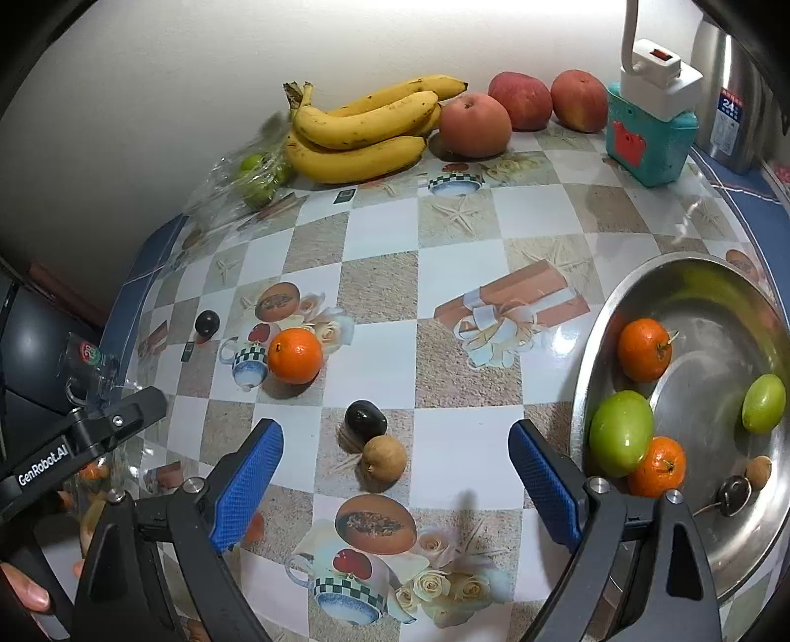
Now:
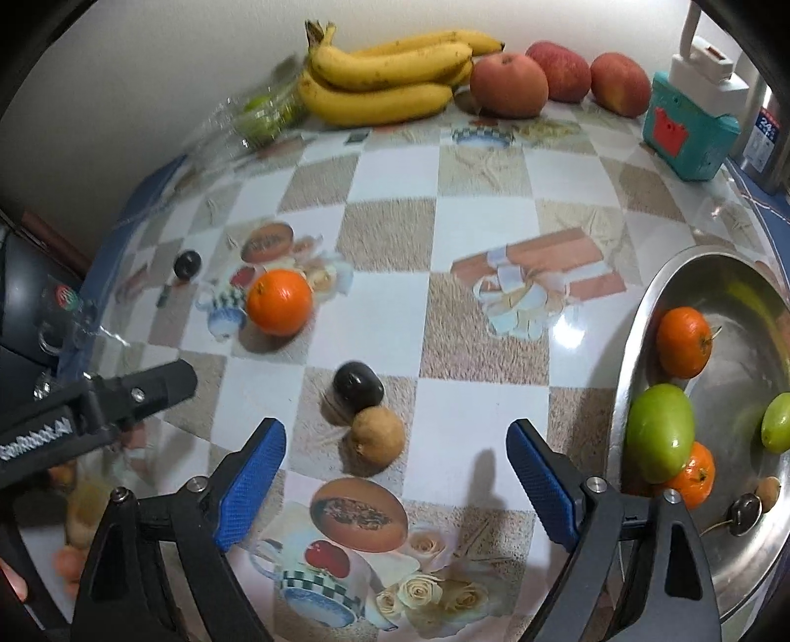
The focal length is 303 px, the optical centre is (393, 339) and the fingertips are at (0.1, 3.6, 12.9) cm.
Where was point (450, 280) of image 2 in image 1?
[434, 325]
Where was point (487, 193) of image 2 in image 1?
[461, 240]
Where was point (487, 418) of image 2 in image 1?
[474, 434]
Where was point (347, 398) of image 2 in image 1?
[358, 430]
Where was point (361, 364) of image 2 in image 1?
[366, 402]
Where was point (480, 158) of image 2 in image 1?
[453, 206]
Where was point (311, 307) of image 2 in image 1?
[322, 358]
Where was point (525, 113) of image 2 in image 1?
[491, 152]
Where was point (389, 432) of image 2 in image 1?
[392, 454]
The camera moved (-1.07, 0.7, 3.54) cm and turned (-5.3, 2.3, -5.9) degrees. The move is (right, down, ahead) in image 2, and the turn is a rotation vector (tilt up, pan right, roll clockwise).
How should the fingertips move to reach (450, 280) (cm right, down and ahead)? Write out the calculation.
Match in image 1: (434, 325)
Lens distortion: small
Without the rotation = (434, 325) rotated by (5.3, -2.3, 5.9) degrees = (425, 301)
Disparity in x = 425 - 450 = -25 px
Pixels from centre = 425 - 393 = 32 px
Depth = (focal length × move right - pixels from centre × move ahead) / disparity = (303 × (-1.07) - 32 × 3.54) / (-25) = (-324.21 - 113.28) / (-25) = -437.49 / (-25) = 17.5 cm
Right of the camera = (x - centre x) × depth / focal length = (450 - 393) × 17.5 / 303 = 3.3 cm
Down from the camera = (y - centre y) × depth / focal length = (280 - 339) × 17.5 / 303 = -3.4 cm
Offset = (right, down, depth) - fingertips = (3.3, -3.4, 17.5) - (0.1, 3.6, 12.9) = (3.2, -7.0, 4.6) cm
Is that point where the fingertips would close? no
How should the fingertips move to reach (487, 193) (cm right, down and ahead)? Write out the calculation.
Match in image 1: (461, 240)
Lens distortion: too large to triangulate
Depth by eye ≈ 18.0 cm
Right of the camera ≈ 6.3 cm
Down from the camera ≈ -9.8 cm
Offset = (right, down, depth) - fingertips = (6.3, -9.8, 18.0) - (0.1, 3.6, 12.9) = (6.2, -13.4, 5.1) cm
Is that point where the fingertips would close? no
